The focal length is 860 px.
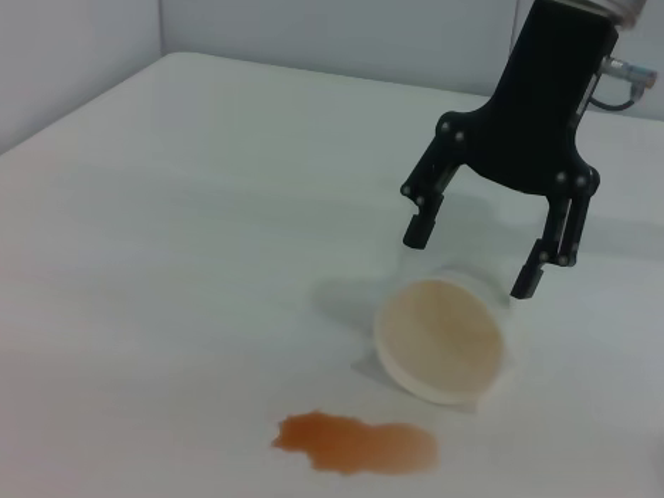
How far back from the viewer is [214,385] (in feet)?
1.522

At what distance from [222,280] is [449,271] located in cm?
15.4

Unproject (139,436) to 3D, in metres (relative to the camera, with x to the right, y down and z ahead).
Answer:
(-0.094, 0.091, 0.425)

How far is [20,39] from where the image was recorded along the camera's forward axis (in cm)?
70.7

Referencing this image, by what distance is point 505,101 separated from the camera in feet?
1.524

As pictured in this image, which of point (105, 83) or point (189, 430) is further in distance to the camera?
point (105, 83)

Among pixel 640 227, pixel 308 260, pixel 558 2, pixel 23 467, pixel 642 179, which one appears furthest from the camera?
pixel 642 179

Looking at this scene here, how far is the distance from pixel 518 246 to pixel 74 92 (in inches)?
17.19

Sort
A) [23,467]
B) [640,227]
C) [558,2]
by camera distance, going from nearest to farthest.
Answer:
[23,467] < [558,2] < [640,227]

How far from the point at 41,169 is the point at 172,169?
0.099 meters

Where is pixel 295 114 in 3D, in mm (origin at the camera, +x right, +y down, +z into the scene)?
(-35, -131, 839)

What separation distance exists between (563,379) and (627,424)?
0.044 meters

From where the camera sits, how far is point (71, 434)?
0.422 metres

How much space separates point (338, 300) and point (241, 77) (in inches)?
17.34

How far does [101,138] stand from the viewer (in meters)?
0.743

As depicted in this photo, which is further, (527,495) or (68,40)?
(68,40)

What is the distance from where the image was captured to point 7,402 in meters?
0.439

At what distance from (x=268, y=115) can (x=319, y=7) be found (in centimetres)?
17.1

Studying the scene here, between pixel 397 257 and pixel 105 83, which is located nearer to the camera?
pixel 397 257

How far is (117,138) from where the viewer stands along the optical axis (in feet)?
2.449

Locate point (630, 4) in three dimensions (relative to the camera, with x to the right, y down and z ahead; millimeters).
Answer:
(150, -123, 437)

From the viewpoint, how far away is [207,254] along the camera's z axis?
586 millimetres

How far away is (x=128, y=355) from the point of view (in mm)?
480
